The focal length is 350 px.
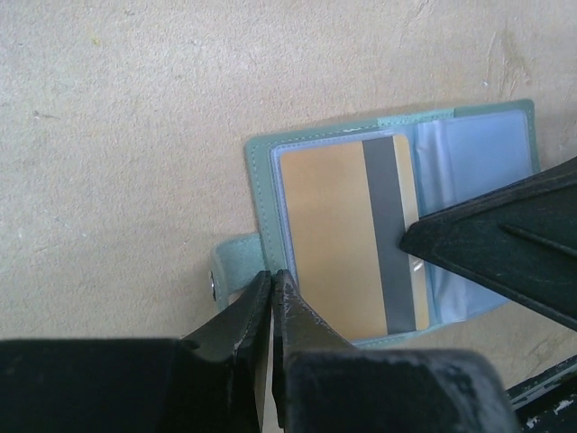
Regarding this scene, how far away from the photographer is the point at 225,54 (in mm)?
143

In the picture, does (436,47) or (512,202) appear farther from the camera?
(436,47)

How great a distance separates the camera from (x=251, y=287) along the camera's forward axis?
12.1 centimetres

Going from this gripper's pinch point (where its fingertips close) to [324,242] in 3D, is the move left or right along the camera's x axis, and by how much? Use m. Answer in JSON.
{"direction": "right", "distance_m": 0.022}

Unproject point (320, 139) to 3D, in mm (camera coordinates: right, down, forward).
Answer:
(12, -35, 155)

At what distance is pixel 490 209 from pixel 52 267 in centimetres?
16.2

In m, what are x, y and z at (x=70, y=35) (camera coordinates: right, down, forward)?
(-0.080, -0.066, 0.124)

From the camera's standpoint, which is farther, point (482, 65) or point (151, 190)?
point (482, 65)

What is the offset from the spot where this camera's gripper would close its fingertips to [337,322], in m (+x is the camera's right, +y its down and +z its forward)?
(0.028, 0.022, 0.011)

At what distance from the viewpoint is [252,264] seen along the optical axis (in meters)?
0.15

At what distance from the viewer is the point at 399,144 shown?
162mm

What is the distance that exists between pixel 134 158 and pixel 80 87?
0.100ft

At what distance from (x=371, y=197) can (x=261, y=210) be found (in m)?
0.05

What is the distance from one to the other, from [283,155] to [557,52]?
0.19m

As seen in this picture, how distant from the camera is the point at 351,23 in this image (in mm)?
162

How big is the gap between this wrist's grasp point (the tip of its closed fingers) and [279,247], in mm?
13

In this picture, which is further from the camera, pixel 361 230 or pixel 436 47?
pixel 436 47

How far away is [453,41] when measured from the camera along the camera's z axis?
0.18 m

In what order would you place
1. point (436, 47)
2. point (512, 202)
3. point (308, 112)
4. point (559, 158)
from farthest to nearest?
1. point (559, 158)
2. point (436, 47)
3. point (308, 112)
4. point (512, 202)

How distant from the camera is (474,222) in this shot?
0.13m

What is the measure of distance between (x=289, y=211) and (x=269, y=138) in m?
0.03

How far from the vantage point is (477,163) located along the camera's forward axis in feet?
0.57

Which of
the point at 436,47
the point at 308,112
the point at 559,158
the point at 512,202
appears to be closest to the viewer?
the point at 512,202

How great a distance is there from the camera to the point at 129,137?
0.13 m

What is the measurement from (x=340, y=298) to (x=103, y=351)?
0.438ft

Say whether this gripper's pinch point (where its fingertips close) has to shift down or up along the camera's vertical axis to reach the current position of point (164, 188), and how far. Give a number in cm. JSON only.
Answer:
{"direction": "up", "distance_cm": 3.7}

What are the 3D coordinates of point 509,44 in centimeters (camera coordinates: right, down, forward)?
(12.2, -9.8, 19.5)
